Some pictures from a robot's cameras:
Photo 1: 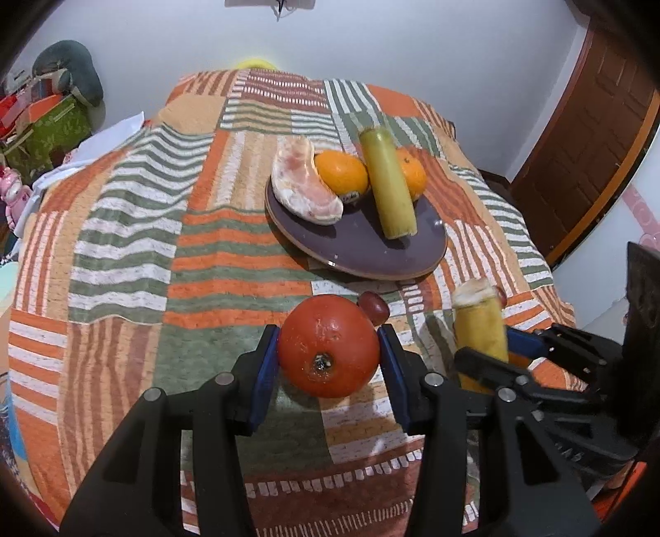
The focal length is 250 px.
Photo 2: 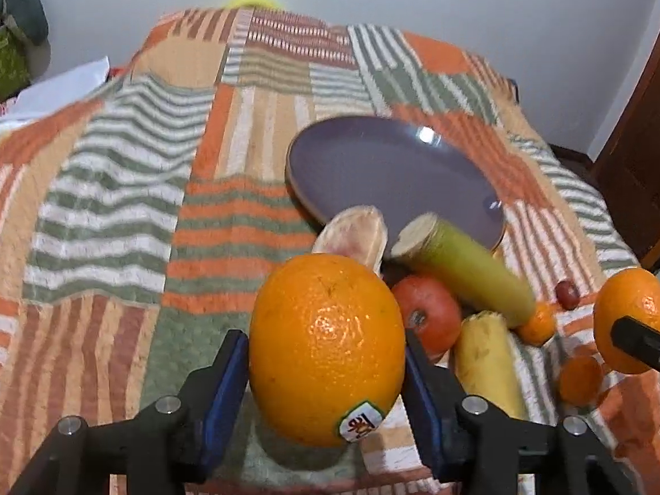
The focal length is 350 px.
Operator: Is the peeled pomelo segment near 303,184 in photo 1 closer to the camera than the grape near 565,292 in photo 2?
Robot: yes
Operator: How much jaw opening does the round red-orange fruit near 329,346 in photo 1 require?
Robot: approximately 44 mm
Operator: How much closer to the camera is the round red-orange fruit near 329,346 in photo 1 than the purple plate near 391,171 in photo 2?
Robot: 215 mm
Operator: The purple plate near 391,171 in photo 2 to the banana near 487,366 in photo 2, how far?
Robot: approximately 198 mm
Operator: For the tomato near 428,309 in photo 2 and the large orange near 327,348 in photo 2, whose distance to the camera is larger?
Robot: the tomato
